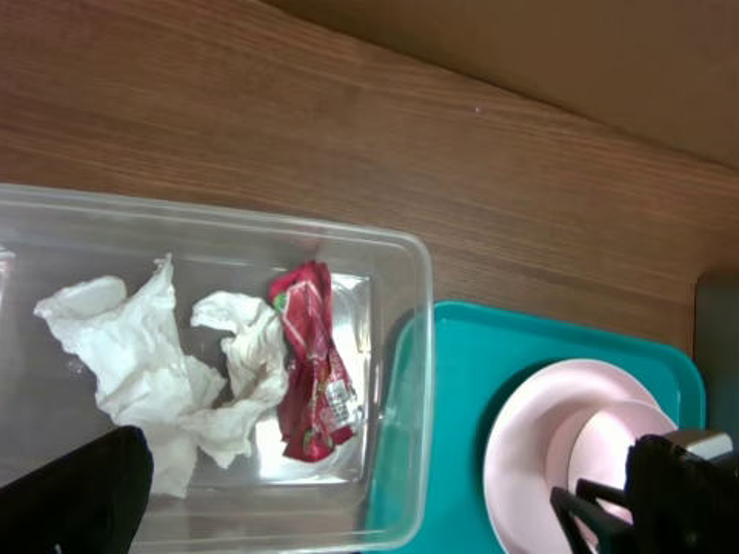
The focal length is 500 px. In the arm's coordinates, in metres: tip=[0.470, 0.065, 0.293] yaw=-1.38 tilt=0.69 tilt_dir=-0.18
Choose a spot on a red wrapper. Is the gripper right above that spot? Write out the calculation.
Red wrapper: pixel (310, 362)
Going straight down, the gripper lands at: (282, 391)
Error right in the picture ~ 0.018 m
Error up in the picture ~ 0.019 m
Picture right, in the arm's axes = (cos(yaw), sin(yaw)) = (cos(-1.38), sin(-1.38)) = (0.190, -0.982)
Picture up, in the arm's axes = (-sin(yaw), cos(yaw)) = (0.982, 0.190)
Move = error right * picture right + error up * picture up = 0.018 * (0.190, -0.982) + 0.019 * (0.982, 0.190) = (0.022, -0.014) m
Goal = tip + move = (0.470, 0.065) + (0.022, -0.014) = (0.492, 0.051) m
Length of the move = sqrt(0.022**2 + (-0.014)**2) = 0.026 m
Lined up (within 0.02 m)? 0.026 >= 0.02, so no
